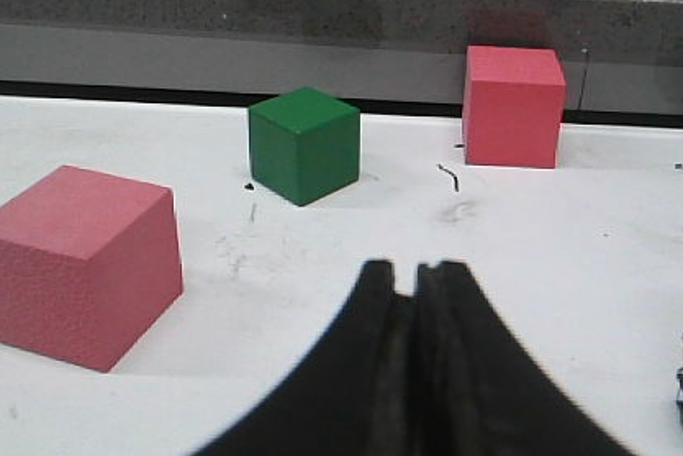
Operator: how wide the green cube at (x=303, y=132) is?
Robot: Roughly 0.064 m.
